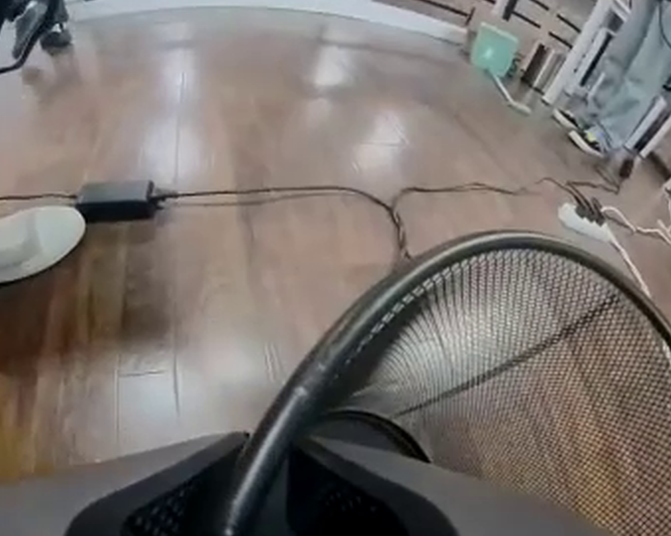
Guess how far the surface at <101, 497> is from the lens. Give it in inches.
1.7 in.
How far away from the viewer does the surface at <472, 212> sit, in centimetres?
Maybe 53.7 cm.
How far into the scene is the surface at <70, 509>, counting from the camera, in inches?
The camera is 1.4 in from the surface at <70, 509>.
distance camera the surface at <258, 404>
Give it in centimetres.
About 24.7 cm from the camera.
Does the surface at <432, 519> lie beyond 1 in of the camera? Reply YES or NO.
YES
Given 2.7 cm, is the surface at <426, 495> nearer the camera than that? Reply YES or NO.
NO
